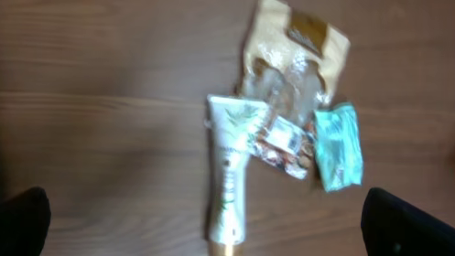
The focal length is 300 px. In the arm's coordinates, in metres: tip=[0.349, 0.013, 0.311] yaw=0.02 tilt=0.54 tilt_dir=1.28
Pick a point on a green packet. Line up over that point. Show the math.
Green packet: pixel (339, 154)
Spot straight below the gripper: (158, 133)
Gap right in the picture ≈ 0.257 m
Gap up in the picture ≈ -0.027 m
Picture right, in the arm's axes = (cos(yaw), sin(yaw)) = (cos(0.02), sin(0.02)) = (1.000, 0.020)
Picture up, in the arm's axes = (-sin(yaw), cos(yaw)) = (-0.020, 1.000)
Move = gap right × picture right + gap up × picture up = 0.257 × (1.000, 0.020) + (-0.027) × (-0.020, 1.000) = (0.258, -0.022) m
New position = tip + move = (0.349, 0.013) + (0.258, -0.022) = (0.607, -0.009) m
Length of the move = √(0.258² + (-0.022)²) = 0.259 m
Already lined up (within 0.02 m)? 0.259 ≥ 0.02, so no
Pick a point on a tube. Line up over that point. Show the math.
Tube: pixel (237, 115)
Spot straight below the gripper: (158, 133)
Gap right in the picture ≈ 0.105 m
Gap up in the picture ≈ 0.027 m
Picture right, in the arm's axes = (cos(yaw), sin(yaw)) = (cos(0.02), sin(0.02)) = (1.000, 0.020)
Picture up, in the arm's axes = (-sin(yaw), cos(yaw)) = (-0.020, 1.000)
Move = gap right × picture right + gap up × picture up = 0.105 × (1.000, 0.020) + 0.027 × (-0.020, 1.000) = (0.104, 0.029) m
New position = tip + move = (0.349, 0.013) + (0.104, 0.029) = (0.453, 0.042) m
Length of the move = √(0.104² + 0.029²) = 0.108 m
Already lined up (within 0.02 m)? 0.108 ≥ 0.02, so no
